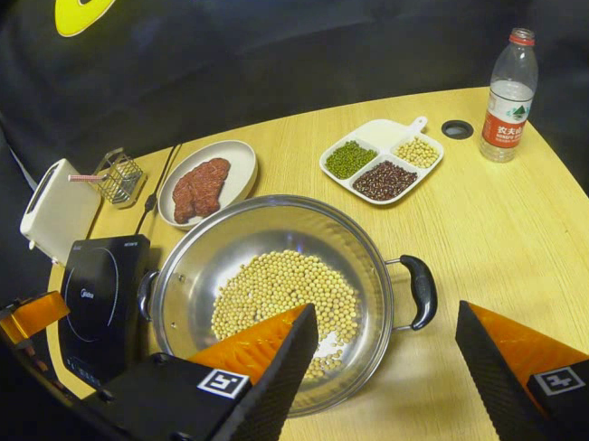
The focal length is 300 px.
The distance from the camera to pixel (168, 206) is 52 cm.
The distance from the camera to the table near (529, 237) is 26 cm.
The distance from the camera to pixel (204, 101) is 59 cm.
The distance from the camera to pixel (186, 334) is 32 cm.
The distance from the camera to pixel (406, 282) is 30 cm.
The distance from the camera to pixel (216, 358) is 10 cm.
